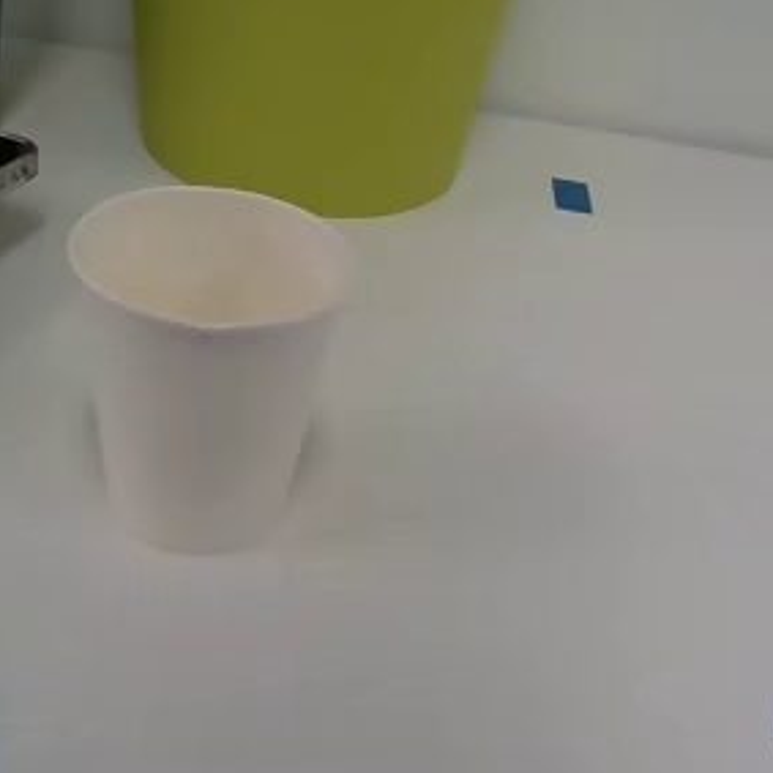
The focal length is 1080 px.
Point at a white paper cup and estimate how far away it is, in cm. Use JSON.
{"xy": [208, 348], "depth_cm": 24.7}
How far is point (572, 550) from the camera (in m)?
0.33
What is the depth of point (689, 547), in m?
0.34
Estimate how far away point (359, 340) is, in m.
0.40
